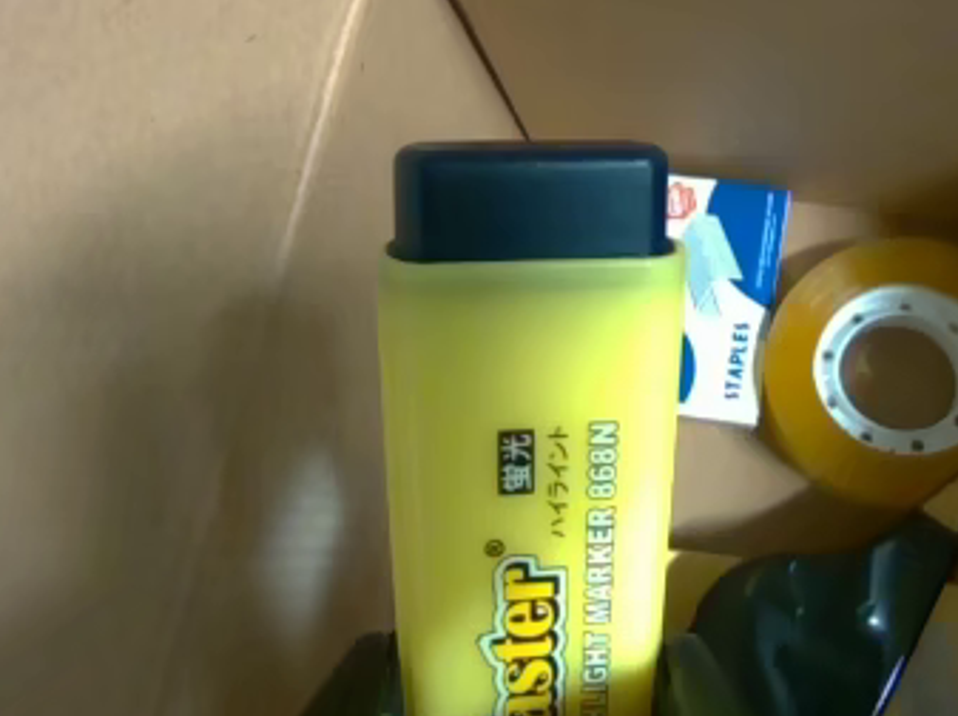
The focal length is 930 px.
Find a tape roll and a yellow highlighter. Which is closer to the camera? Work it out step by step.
Tape roll: pixel (902, 288), depth ≈ 19.2 cm
Yellow highlighter: pixel (530, 291), depth ≈ 7.1 cm
Comparison: 7.1 < 19.2
Closer: yellow highlighter
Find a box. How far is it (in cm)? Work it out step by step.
Location: (726, 217)
Endpoints: (697, 416), (730, 182)
Span in pixels = sqrt((730 - 697)^2 + (416 - 182)^2) = 236 px
Physical span ≈ 5.2 cm
Depth = focal length * physical span / span in pixels = 930 * 5.2 / 236 = 20.5 cm
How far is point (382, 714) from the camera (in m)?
0.078
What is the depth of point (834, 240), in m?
0.208
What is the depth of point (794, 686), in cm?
17.2
